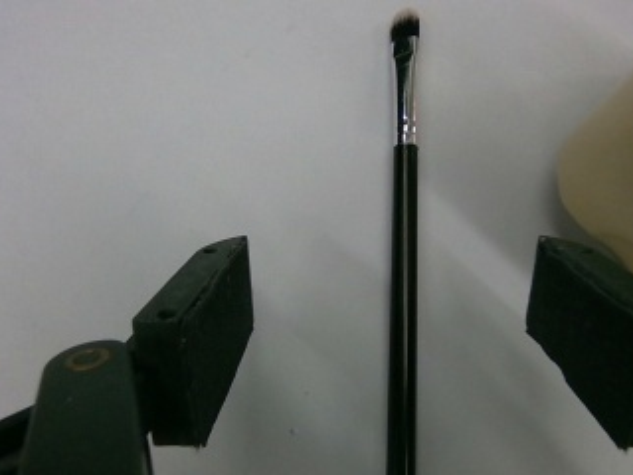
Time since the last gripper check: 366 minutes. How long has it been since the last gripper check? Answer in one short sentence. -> It has been 366 minutes since the last gripper check.
How far is the surface at <438, 105> from me, looking through this camera, in cm? -> approx. 14.0 cm
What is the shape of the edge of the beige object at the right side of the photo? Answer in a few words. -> Smooth and rounded
The brush @ <404, 246> from the surface at <376, 44>, distance, in cm? -> approx. 7.3 cm
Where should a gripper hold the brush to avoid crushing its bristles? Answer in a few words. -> By its handle
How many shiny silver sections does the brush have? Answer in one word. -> One
please estimate depth for the brush @ <404, 246>
(in cm) -> approx. 12.5 cm
